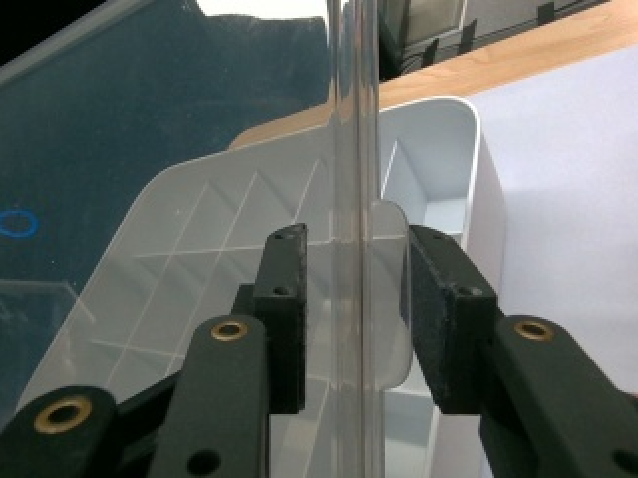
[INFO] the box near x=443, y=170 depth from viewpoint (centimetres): 27.5
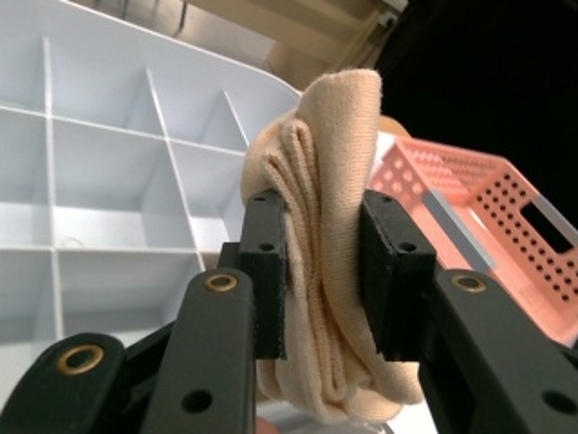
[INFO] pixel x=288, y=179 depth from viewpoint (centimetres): 10.2
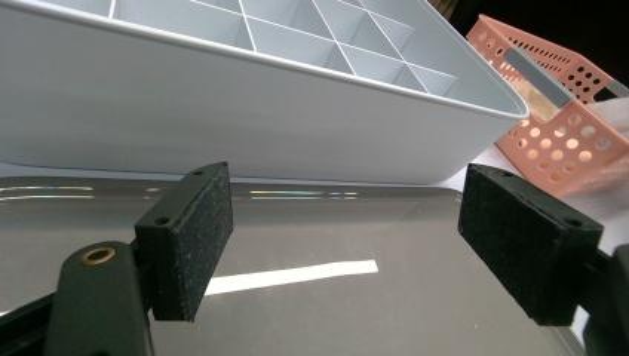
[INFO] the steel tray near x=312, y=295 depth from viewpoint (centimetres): 15.0
